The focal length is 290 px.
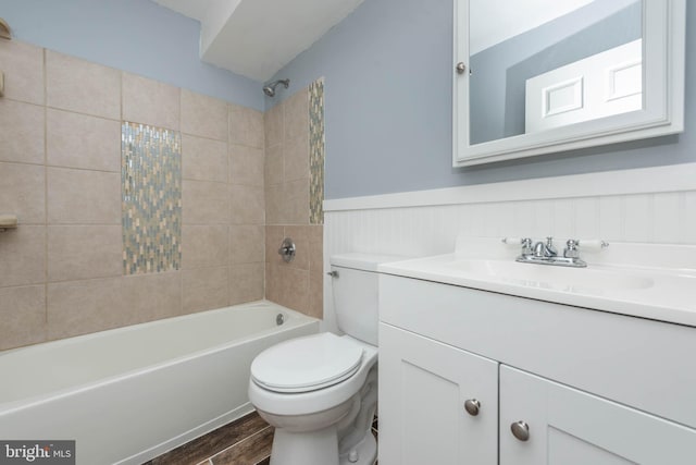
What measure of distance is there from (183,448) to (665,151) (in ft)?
6.53

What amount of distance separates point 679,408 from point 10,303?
90.4 inches

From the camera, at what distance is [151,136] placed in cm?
174

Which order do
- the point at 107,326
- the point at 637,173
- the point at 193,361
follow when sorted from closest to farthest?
the point at 637,173 → the point at 193,361 → the point at 107,326

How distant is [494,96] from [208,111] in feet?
5.82

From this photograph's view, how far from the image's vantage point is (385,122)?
1.42 meters

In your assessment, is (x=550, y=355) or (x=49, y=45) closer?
(x=550, y=355)

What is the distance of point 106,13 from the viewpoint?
5.15ft

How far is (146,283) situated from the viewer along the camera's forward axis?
5.70ft

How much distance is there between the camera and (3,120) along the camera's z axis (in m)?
1.34

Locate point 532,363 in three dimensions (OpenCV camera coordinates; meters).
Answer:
(0.37, 0.26, 0.58)

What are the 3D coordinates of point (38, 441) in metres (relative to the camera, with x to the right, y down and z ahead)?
(-1.05, 0.71, 0.98)

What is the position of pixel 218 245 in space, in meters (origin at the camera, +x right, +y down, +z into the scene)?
(-0.91, 0.09, 2.03)

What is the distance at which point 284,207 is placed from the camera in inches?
81.9

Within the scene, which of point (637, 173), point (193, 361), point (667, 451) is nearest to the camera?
point (667, 451)

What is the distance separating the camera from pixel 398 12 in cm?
135

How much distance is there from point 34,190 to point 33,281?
0.45 m

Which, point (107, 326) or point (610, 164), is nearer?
point (610, 164)

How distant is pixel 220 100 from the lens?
6.64 ft

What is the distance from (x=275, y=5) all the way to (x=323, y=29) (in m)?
0.32

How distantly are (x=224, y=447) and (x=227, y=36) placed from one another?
215cm

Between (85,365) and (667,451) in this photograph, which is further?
(85,365)

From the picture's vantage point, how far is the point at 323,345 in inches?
47.4
